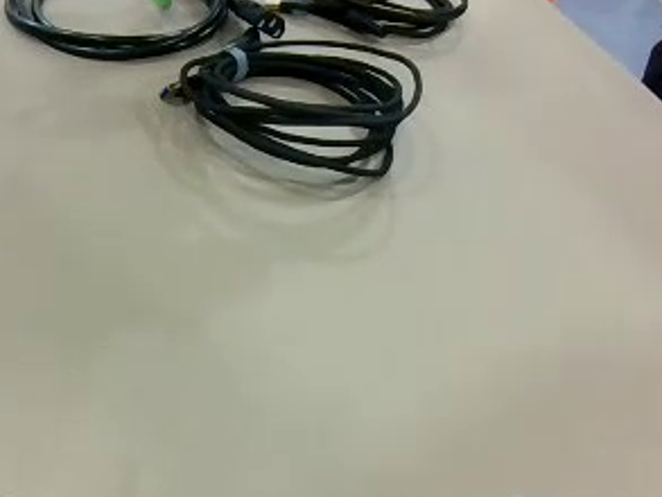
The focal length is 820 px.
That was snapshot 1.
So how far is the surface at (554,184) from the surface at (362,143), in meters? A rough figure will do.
0.14 metres.

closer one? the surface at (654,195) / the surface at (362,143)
The surface at (362,143).

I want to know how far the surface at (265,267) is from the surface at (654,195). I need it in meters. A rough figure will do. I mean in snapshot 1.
0.30 metres.

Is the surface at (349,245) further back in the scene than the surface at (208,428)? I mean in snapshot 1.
Yes.

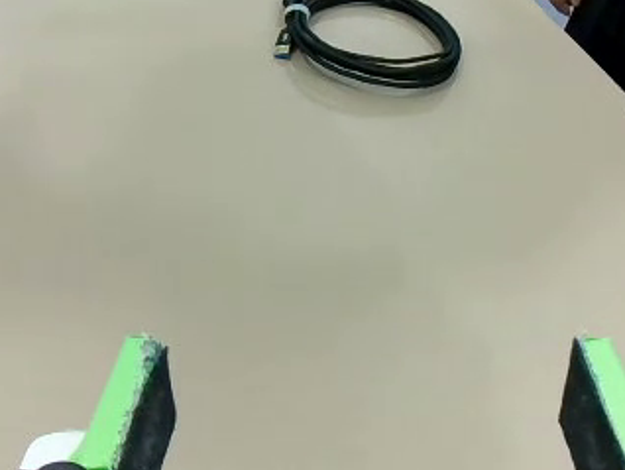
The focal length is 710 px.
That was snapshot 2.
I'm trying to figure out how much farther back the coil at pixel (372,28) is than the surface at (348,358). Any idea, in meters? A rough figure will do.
0.21 metres.

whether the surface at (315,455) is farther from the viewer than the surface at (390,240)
No.

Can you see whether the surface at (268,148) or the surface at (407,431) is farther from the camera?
The surface at (268,148).

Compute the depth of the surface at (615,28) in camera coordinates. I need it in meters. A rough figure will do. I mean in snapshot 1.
3.17 metres.

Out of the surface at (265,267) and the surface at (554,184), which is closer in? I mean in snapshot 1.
The surface at (265,267).

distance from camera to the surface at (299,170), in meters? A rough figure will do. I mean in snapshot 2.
0.48 metres.

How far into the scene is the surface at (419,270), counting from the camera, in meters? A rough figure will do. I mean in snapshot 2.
0.43 metres.

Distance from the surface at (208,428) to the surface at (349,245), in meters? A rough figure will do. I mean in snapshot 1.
0.14 metres.

